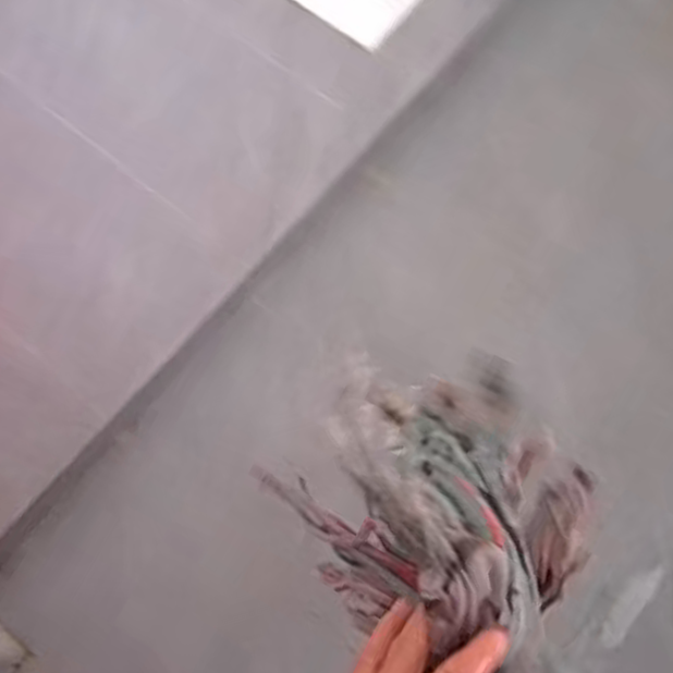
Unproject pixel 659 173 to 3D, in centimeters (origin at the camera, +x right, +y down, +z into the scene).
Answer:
(56.7, -29.6, 159.0)

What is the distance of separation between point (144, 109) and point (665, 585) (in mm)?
1077

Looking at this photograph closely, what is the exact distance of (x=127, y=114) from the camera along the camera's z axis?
125.7cm

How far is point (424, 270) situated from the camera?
1.373 meters

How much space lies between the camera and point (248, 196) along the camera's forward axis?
125.3 cm

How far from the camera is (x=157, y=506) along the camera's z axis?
1.207 m

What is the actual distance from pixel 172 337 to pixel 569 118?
84.3 cm

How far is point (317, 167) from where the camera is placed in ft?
4.274

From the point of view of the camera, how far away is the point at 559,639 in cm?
135.5

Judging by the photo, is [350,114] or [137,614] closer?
[137,614]

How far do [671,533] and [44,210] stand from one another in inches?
42.06

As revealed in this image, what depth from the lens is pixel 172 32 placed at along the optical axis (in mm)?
1362

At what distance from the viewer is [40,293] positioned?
116.6cm

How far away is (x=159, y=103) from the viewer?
4.232 ft

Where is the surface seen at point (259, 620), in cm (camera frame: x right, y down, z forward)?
(-11.4, 39.6, 117.1)

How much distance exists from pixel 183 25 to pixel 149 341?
0.573 metres

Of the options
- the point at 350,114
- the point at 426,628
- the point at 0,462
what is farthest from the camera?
the point at 350,114

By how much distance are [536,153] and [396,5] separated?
0.358 m

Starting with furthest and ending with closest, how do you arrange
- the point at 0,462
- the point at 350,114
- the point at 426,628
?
the point at 350,114
the point at 0,462
the point at 426,628

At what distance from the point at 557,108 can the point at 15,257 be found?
0.987 m

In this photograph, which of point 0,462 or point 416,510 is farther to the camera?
point 0,462

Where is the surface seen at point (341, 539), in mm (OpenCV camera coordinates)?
(0, 142, 597)
